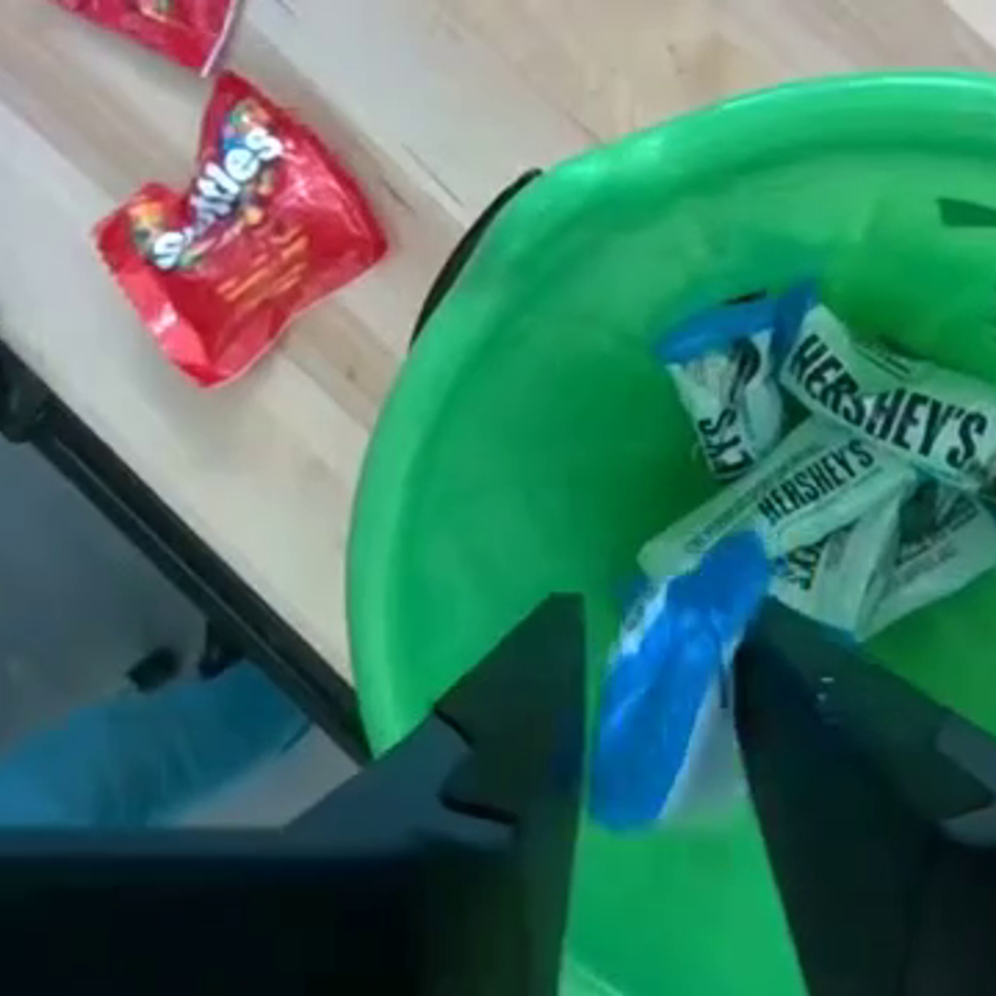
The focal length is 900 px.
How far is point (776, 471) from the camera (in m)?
0.22
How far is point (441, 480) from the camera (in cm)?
15.5
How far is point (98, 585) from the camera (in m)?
1.26
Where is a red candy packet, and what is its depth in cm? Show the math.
Pixel: (228, 250)
Edges: (136, 303), (326, 146)
Size in the image = sqrt((326 - 136)^2 + (303 - 146)^2) = 246 px
Actual size ≈ 7.6 cm
Distance from the camera = focal length * actual size / size in the image = 900 * 7.6 / 246 = 27.8 cm
